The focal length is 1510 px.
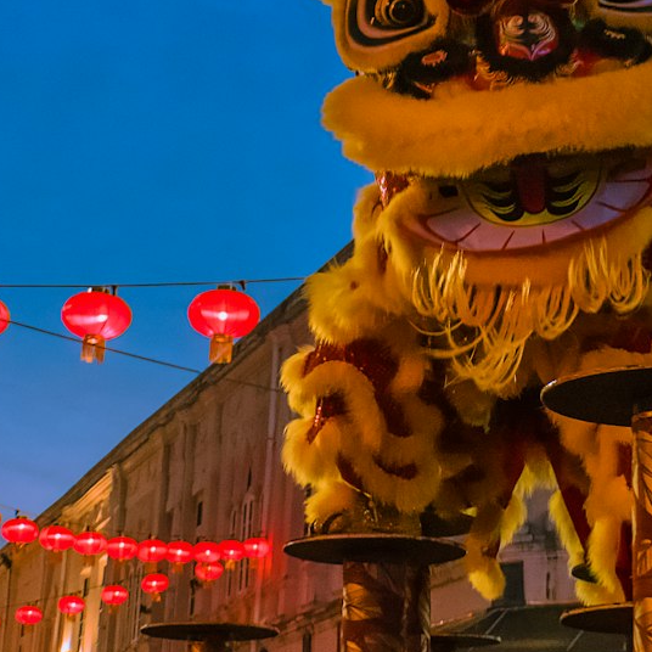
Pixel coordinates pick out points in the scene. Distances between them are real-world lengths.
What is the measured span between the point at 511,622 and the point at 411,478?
10107 mm

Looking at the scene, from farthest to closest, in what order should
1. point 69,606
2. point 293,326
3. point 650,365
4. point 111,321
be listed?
point 69,606 → point 293,326 → point 111,321 → point 650,365

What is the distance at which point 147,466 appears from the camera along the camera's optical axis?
36.1 metres

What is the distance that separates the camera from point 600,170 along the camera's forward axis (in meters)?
6.77

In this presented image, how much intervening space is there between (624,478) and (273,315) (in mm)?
19381

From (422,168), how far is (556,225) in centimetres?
66

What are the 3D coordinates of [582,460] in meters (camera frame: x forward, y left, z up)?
(7.51, -1.27, -0.66)

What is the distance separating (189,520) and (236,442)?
333 cm

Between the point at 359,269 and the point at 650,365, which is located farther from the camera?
the point at 359,269

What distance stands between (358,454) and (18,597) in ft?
144

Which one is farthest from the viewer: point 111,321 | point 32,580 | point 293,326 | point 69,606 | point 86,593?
point 32,580

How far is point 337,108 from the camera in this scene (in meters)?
6.99

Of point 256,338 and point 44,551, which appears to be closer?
point 256,338

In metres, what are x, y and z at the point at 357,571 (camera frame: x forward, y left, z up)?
(7.46, -0.15, -1.20)

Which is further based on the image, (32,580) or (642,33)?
(32,580)

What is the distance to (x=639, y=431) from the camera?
18.5ft

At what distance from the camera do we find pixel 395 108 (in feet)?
22.4

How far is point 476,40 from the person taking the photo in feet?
22.5

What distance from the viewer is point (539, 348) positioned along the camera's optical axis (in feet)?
23.7

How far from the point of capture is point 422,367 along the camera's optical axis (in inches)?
294

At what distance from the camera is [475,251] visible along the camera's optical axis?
687cm

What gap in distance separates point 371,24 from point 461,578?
13.4 m

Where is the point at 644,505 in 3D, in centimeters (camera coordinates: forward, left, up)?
(557, -117, -66)
